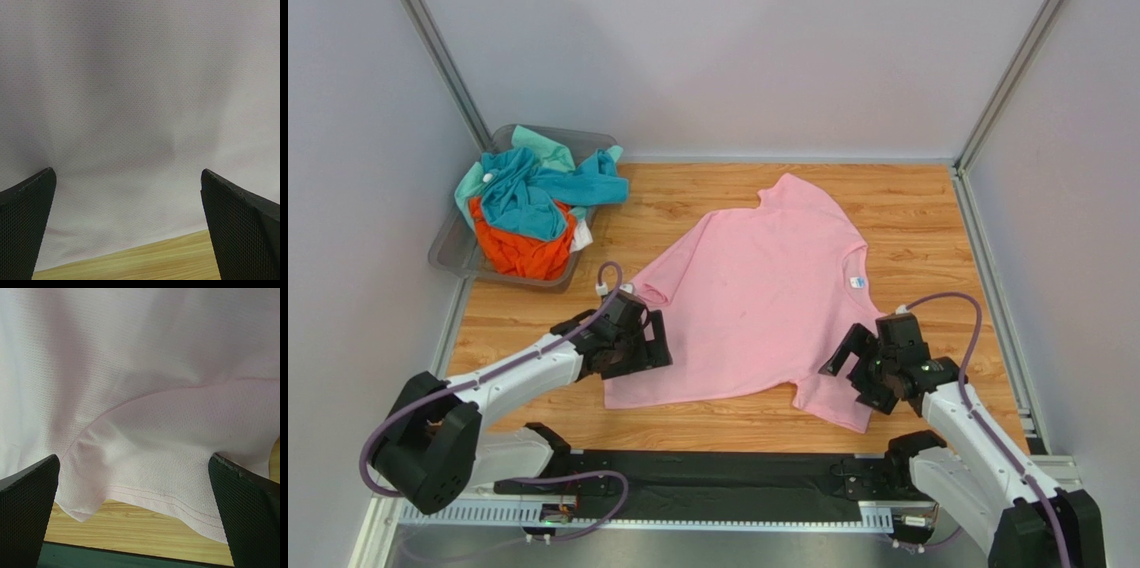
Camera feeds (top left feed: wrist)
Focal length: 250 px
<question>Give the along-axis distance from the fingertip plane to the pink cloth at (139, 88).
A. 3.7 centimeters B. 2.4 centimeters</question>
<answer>A</answer>
